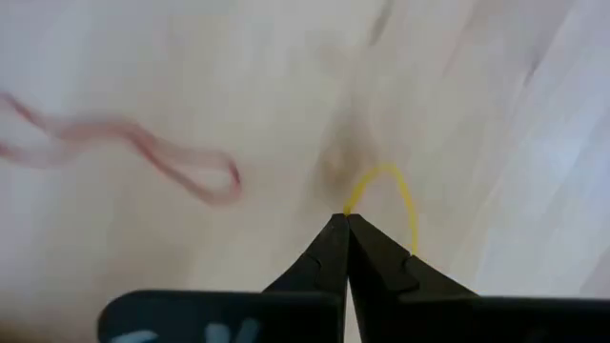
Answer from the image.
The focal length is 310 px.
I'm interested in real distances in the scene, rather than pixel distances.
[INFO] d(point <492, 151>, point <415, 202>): 5.2 centimetres.
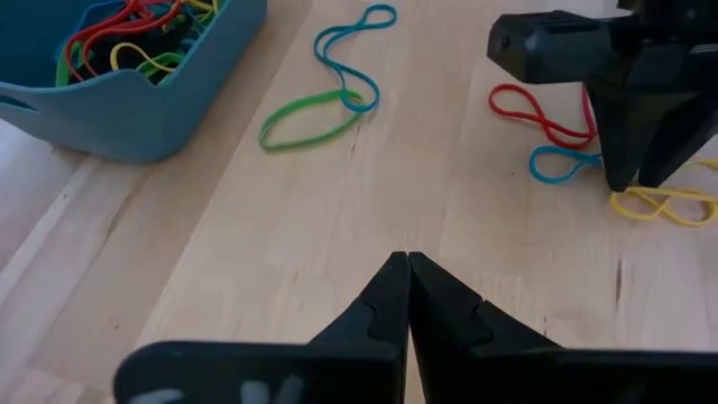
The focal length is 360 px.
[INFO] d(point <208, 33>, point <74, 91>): 8.4 centimetres.
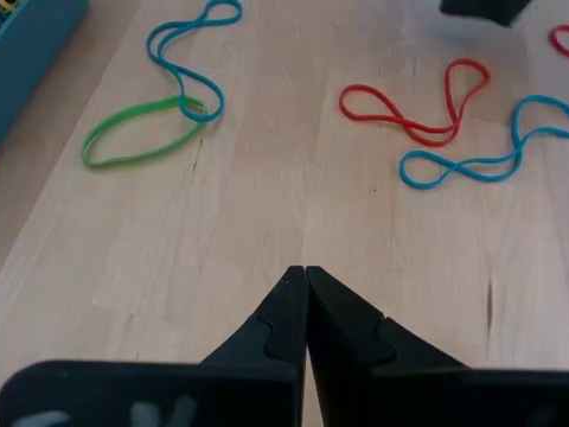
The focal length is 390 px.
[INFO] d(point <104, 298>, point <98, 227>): 3.8 centimetres.
